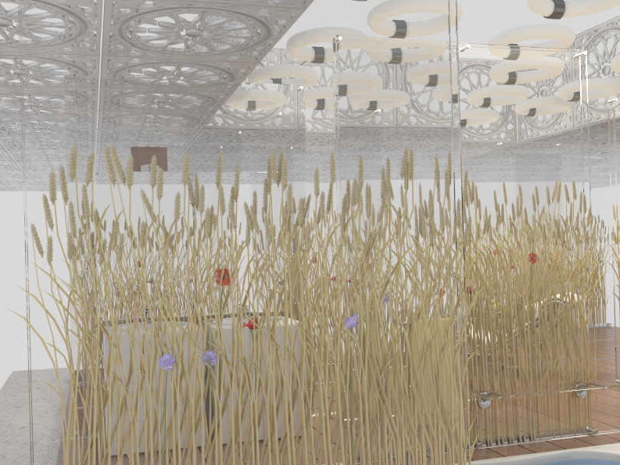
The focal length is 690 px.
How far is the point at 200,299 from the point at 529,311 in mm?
2678

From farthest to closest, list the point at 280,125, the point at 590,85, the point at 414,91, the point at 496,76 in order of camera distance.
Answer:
the point at 590,85 → the point at 496,76 → the point at 414,91 → the point at 280,125

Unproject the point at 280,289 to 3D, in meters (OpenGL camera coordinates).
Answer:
(-0.12, -0.23, -2.79)

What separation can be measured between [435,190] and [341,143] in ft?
1.54

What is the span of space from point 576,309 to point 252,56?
9.97 ft

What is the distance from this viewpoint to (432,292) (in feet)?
9.83

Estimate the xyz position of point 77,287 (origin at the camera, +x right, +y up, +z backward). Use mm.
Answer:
(-868, -204, -2552)

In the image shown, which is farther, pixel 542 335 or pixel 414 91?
pixel 542 335

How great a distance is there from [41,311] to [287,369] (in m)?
0.97

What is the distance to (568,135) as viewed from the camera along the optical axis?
473 centimetres

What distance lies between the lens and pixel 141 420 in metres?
2.61

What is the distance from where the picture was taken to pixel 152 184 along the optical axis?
2649 mm

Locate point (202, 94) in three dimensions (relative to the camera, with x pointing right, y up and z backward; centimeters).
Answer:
(-42, 54, -272)

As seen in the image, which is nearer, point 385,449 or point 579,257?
point 385,449

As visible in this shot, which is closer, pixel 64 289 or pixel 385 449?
pixel 64 289

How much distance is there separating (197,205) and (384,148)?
83cm

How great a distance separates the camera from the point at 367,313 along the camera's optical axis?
290cm

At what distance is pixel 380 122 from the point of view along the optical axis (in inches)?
116

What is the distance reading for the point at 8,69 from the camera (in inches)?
213

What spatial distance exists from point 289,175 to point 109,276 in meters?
0.82

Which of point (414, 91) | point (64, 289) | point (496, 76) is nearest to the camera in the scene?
point (64, 289)

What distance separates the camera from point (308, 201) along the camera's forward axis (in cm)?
284

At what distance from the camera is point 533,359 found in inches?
181
